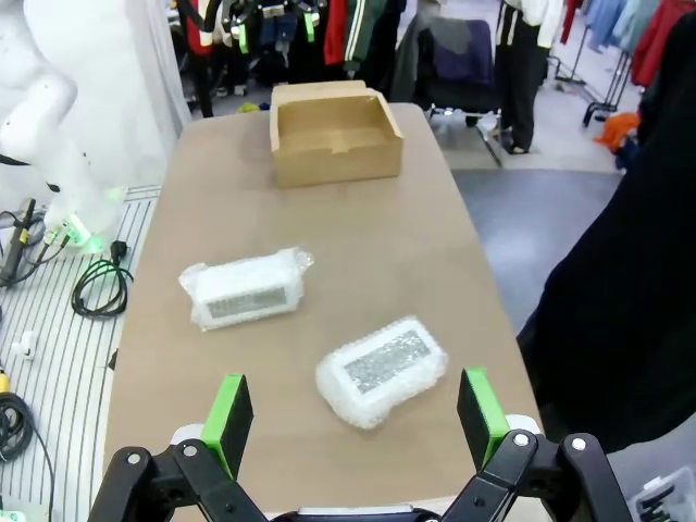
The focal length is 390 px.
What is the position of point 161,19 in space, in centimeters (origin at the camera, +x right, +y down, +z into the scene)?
(-97.7, -130.8, 161.7)

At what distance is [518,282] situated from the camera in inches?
67.83

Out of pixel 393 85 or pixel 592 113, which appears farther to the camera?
pixel 592 113

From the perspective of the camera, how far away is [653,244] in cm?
39.7

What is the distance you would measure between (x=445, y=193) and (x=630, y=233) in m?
0.37

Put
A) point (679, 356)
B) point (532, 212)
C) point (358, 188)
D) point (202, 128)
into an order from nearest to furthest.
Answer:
point (679, 356) < point (358, 188) < point (202, 128) < point (532, 212)

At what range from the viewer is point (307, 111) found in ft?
2.67

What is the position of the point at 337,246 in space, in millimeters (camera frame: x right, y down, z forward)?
(-18, -38, 654)

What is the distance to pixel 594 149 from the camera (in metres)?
2.44

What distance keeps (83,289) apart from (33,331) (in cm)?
16.1

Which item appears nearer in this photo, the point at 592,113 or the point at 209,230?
the point at 209,230

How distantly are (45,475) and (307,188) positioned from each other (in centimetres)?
75.4

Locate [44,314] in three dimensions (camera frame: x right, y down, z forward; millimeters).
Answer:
(-687, 103, 705)

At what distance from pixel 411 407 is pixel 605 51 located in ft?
18.82

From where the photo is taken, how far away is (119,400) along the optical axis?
0.48 meters

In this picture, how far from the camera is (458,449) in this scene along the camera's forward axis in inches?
17.69

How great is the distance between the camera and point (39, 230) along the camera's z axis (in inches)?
33.02

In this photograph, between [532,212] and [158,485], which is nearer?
[158,485]

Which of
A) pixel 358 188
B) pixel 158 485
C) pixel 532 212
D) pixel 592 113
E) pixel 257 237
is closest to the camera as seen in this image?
pixel 158 485

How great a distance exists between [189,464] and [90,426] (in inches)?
26.79

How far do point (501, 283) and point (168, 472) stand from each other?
179.7 centimetres

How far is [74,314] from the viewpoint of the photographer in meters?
0.71

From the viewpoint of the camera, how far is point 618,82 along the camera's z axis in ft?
8.89
